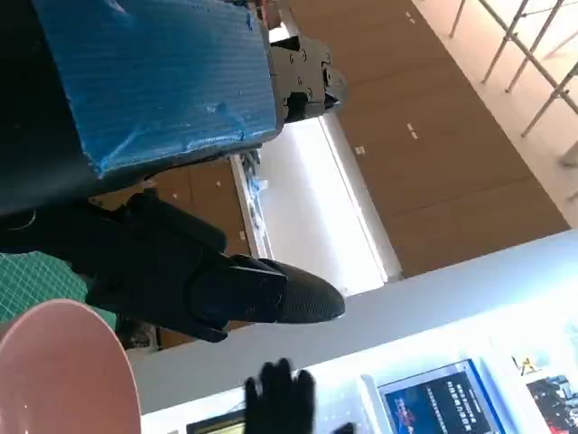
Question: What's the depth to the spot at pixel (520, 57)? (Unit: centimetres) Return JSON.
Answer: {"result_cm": 259.5}

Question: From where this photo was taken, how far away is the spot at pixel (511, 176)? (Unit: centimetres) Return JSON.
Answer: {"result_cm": 178.5}

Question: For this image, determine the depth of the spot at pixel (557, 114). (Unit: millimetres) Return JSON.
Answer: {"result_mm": 2336}

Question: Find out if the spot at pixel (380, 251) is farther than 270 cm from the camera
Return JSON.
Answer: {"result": false}

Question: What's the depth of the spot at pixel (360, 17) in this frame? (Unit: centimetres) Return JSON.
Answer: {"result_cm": 256.2}

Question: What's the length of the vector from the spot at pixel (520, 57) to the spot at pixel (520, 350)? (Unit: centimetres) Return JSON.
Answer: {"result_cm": 249.7}

